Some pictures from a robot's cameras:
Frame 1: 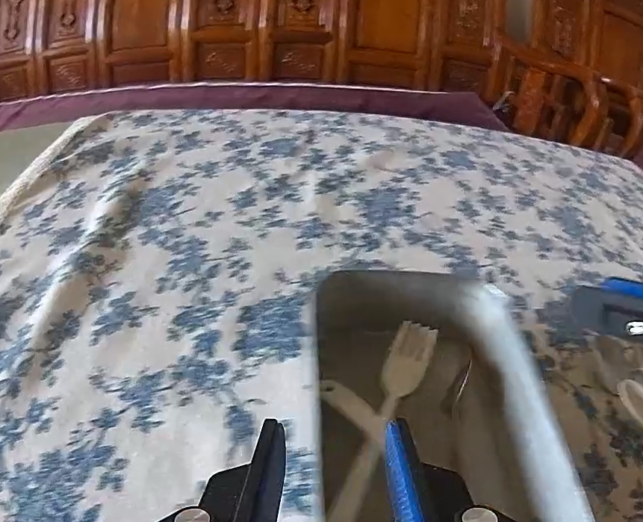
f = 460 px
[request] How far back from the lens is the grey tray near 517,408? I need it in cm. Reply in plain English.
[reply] Estimated at 23.9 cm.
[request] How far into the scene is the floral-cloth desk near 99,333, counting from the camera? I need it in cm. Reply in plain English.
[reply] Maybe 29.5 cm.
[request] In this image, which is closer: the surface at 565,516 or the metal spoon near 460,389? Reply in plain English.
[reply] Closer: the surface at 565,516
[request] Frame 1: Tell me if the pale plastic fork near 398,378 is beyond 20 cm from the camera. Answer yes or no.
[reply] yes
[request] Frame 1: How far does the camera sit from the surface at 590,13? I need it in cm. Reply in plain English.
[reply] Around 115.7 cm.
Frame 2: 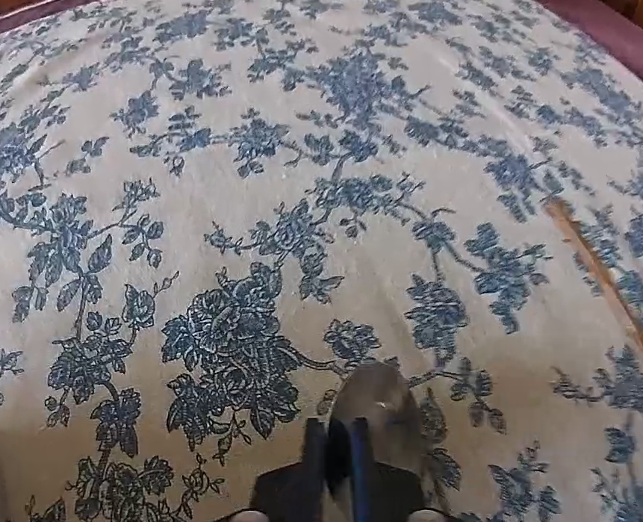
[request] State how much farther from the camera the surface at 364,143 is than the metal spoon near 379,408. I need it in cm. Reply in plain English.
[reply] I'd say 11.6 cm.
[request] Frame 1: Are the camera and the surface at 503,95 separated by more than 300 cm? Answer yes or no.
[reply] no
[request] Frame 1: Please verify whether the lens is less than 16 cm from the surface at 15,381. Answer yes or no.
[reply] no
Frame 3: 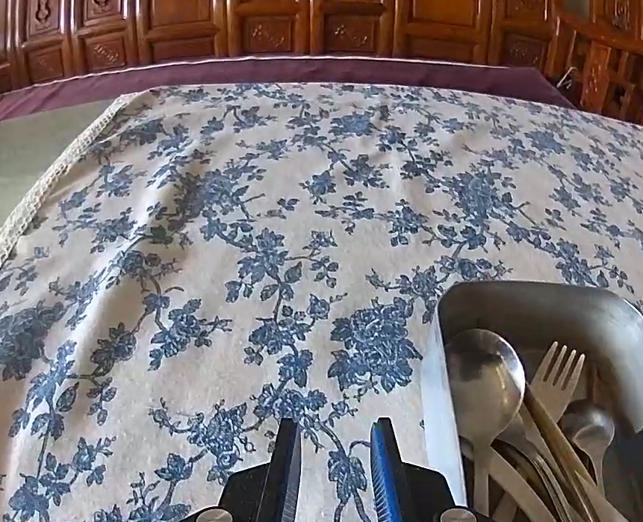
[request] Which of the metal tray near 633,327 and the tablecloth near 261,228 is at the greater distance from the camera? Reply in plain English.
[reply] That would be the tablecloth.
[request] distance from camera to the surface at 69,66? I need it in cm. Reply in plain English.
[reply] I'd estimate 116.7 cm.
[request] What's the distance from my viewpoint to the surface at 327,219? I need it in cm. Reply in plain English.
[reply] Depth: 35.1 cm.
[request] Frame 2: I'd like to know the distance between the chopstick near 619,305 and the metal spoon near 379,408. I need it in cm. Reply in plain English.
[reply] About 13.8 cm, straight-line.
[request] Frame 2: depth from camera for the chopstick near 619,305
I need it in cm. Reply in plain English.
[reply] Maybe 18.1 cm.
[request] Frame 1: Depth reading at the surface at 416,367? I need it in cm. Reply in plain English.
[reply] 27.9 cm, roughly.
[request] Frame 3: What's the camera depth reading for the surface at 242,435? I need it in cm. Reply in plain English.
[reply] Around 21.2 cm.
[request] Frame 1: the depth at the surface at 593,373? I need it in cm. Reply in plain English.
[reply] Around 29.9 cm.
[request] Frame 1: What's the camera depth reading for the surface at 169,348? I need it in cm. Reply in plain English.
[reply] 29.1 cm or so.
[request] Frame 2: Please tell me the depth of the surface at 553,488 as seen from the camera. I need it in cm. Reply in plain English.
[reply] 12.9 cm from the camera.
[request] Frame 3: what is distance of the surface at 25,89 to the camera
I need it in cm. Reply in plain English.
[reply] Maybe 113.2 cm.
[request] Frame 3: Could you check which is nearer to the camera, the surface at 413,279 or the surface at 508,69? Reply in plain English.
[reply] It looks like the surface at 413,279 is nearer.
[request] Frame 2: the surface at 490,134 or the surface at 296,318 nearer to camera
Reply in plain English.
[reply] the surface at 296,318
